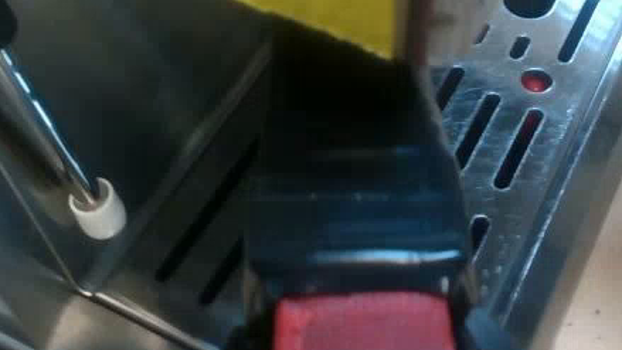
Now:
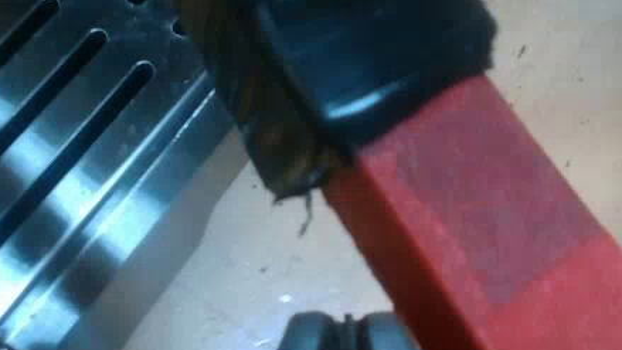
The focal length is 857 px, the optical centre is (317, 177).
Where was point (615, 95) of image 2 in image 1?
out of view
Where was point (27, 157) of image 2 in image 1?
hidden
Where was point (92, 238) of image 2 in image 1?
out of view
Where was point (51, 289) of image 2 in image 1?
out of view
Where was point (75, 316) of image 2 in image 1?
out of view
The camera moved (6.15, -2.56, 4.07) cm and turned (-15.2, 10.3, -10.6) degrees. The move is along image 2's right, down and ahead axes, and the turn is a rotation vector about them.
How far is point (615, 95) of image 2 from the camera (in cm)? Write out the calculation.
Match in image 1: out of view, so can't triangulate
Estimated depth ≈ 33.7 cm
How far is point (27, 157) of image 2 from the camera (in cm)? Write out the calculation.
Match in image 1: hidden, so can't triangulate
Estimated depth ≈ 22.3 cm
